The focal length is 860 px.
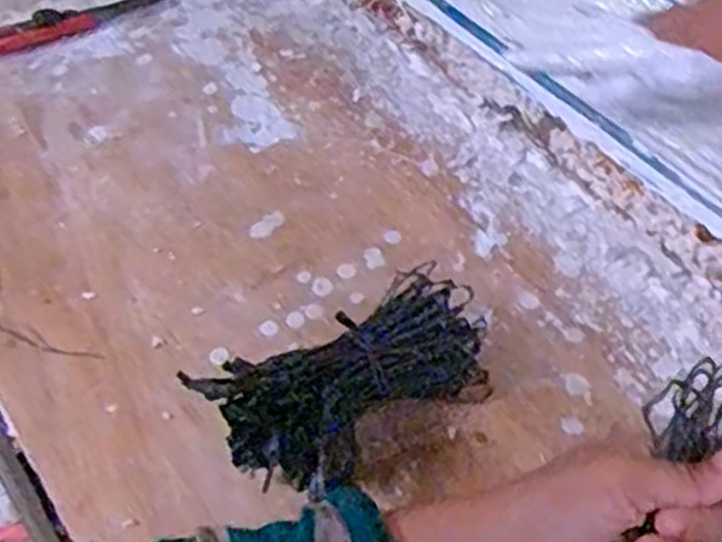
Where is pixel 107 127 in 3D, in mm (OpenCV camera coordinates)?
(-182, -104, 629)

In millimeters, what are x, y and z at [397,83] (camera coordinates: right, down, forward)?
(29, -149, 678)

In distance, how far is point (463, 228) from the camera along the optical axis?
0.581 metres

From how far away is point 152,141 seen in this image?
61.9 centimetres

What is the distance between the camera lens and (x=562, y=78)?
600 millimetres

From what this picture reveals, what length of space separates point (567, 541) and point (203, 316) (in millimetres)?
262

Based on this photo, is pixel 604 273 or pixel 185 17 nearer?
pixel 604 273

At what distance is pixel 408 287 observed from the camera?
0.486 metres

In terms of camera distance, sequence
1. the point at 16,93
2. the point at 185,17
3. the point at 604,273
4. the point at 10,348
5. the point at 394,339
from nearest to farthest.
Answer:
the point at 394,339 → the point at 10,348 → the point at 604,273 → the point at 16,93 → the point at 185,17

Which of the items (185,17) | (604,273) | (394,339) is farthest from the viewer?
(185,17)

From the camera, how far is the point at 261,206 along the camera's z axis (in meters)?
0.584

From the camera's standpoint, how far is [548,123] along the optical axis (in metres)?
0.616

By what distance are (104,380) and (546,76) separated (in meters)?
0.360

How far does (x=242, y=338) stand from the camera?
0.519 metres

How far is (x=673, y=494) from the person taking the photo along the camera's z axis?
0.348 meters

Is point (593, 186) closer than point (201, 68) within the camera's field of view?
Yes

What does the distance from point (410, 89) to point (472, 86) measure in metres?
0.050

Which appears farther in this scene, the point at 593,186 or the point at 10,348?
the point at 593,186

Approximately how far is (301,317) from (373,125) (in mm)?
188

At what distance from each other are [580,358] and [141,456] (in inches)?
10.05

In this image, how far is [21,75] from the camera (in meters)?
0.662

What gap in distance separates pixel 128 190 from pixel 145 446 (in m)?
0.190

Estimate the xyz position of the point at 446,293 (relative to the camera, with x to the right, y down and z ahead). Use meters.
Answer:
(0.048, 0.012, 0.480)
